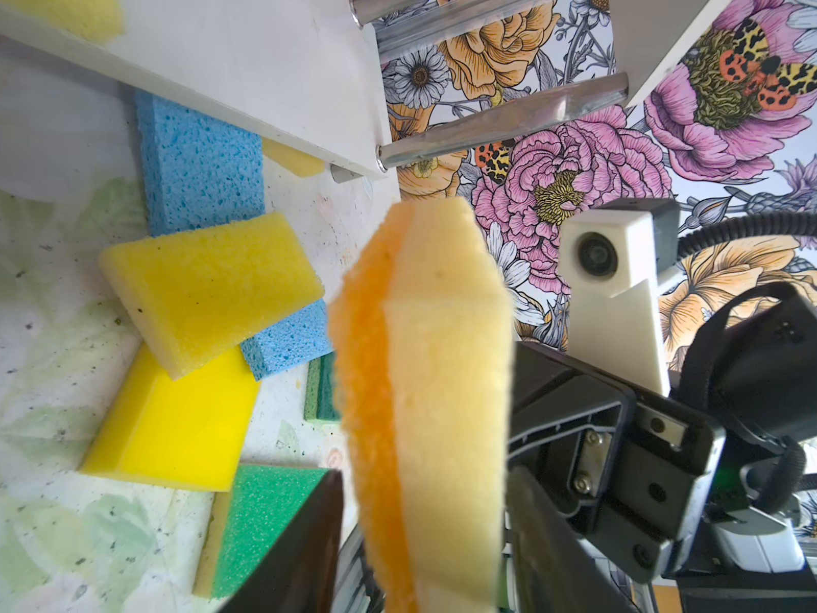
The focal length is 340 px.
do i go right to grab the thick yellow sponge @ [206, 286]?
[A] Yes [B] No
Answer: [B]
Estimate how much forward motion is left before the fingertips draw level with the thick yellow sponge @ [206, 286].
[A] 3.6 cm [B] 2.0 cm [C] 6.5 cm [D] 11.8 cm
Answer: [D]
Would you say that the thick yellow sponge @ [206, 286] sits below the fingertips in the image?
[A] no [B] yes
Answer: [A]
